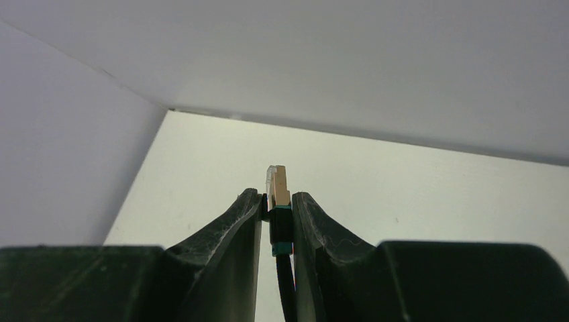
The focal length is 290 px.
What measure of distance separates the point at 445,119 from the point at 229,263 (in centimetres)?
26.8

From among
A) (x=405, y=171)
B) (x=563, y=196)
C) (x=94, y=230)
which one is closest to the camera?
(x=563, y=196)

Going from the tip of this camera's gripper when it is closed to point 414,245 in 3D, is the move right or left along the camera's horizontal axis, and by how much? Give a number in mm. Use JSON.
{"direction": "right", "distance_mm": 19}

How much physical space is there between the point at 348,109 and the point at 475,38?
0.174m

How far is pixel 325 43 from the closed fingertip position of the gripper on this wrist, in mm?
146

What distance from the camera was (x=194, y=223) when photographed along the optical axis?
1.762 feet

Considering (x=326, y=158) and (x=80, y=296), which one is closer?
(x=80, y=296)

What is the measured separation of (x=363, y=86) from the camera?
0.900 feet

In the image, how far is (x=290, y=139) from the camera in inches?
18.73

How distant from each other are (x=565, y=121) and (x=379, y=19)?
6.08 inches

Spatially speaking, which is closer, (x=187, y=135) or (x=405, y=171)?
(x=405, y=171)

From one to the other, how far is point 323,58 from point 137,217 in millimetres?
602

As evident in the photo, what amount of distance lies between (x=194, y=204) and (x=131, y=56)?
28.3 centimetres

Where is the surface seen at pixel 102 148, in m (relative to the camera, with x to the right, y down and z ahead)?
(-0.447, -0.030, 0.719)

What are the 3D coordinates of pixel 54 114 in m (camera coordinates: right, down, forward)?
(-0.506, -0.102, 0.638)

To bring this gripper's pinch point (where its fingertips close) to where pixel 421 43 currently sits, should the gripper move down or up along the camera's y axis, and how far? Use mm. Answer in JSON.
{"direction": "up", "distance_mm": 95}

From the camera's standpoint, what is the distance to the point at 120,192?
76.6 cm

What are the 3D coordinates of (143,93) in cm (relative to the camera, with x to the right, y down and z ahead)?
(-35.0, -16.8, 72.8)

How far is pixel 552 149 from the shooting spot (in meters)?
0.247

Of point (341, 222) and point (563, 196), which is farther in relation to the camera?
point (341, 222)

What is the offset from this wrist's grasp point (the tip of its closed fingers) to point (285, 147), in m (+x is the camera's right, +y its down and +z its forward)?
(0.008, -0.039, 0.326)

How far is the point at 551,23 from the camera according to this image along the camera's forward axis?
0.466ft

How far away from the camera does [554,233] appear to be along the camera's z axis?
0.802ft

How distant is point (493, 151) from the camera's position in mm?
291

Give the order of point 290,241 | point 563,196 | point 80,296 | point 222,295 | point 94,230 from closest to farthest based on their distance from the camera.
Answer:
point 80,296, point 222,295, point 290,241, point 563,196, point 94,230

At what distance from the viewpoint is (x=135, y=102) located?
0.753 m
